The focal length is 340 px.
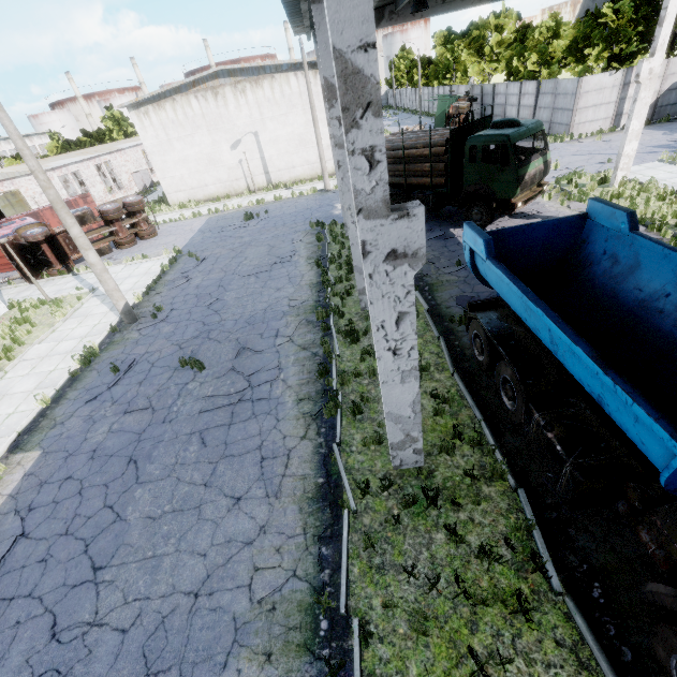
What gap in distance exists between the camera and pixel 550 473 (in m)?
5.22

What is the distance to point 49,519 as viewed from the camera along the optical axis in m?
7.13

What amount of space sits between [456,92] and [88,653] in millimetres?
58568

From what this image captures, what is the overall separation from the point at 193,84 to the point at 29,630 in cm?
3269

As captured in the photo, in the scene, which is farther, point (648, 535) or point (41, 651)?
point (41, 651)

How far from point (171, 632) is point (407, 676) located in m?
3.50

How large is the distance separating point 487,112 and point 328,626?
1842 inches

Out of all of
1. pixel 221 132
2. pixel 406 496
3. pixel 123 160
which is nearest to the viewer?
pixel 406 496

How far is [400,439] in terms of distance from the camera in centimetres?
614

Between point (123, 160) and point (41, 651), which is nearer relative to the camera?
point (41, 651)

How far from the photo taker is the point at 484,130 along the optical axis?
14120mm

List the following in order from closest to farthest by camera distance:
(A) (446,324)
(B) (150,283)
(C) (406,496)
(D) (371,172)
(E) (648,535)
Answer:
(D) (371,172)
(E) (648,535)
(C) (406,496)
(A) (446,324)
(B) (150,283)

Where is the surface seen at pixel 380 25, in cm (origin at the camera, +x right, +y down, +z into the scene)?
(154, -1153, 1267)

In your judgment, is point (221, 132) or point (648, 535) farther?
point (221, 132)

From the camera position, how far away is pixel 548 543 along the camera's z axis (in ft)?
17.2

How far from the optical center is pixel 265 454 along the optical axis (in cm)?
751

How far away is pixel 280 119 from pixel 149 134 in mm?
10866

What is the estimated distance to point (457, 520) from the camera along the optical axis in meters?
5.73

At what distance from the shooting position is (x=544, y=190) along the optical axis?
14.8 meters

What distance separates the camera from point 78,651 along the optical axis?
5.17 meters

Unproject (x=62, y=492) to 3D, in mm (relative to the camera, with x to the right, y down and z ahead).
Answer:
(-6158, 3454, 7625)

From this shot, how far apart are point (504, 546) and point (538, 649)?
121cm

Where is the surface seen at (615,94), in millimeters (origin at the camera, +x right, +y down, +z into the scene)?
(19692, -17319, 24576)
